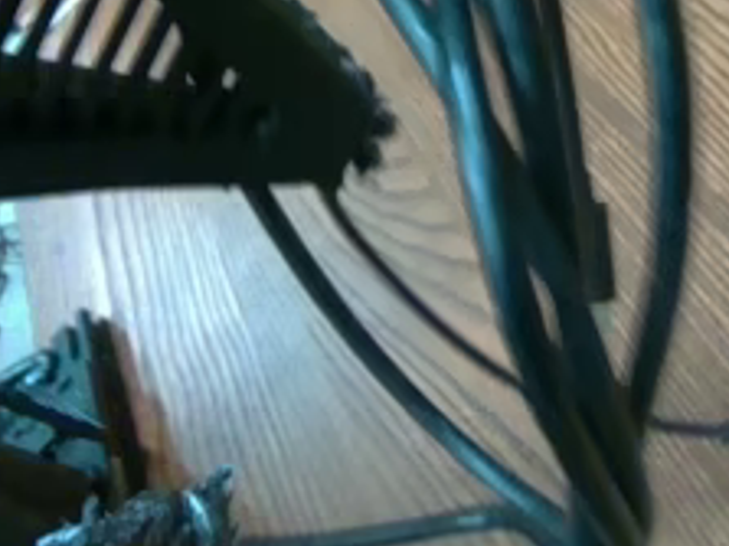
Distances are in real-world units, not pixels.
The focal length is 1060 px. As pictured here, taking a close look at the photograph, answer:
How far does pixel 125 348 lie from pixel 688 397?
36.0 centimetres

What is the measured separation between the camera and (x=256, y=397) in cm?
53.6

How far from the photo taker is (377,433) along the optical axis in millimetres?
469

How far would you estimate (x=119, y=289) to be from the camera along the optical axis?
672 mm

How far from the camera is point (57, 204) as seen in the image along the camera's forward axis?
0.78 m

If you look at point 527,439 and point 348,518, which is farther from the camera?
point 348,518

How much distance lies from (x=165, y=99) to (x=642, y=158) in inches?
12.19

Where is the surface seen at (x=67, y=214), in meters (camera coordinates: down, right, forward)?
(-0.042, -0.197, 0.766)

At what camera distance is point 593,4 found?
1.617 ft

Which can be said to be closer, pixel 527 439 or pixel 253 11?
pixel 253 11

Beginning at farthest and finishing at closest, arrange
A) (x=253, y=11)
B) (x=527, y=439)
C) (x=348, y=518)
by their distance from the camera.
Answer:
(x=348, y=518) > (x=527, y=439) > (x=253, y=11)

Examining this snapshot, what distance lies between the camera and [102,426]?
0.56 meters

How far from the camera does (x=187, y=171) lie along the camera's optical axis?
6.24 inches

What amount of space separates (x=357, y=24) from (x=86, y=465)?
0.28 m

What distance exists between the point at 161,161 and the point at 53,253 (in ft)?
2.04

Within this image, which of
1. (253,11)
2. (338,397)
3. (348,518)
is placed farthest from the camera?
(338,397)

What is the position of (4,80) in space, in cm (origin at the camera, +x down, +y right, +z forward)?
(-2.6, -4.6, 14.7)

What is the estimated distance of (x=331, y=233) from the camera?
1.820 feet

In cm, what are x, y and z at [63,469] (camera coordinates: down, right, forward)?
(8.7, -13.2, 52.3)

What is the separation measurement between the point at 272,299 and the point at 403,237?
8.5cm

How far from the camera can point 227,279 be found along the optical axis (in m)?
0.60

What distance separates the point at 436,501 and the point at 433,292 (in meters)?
0.10
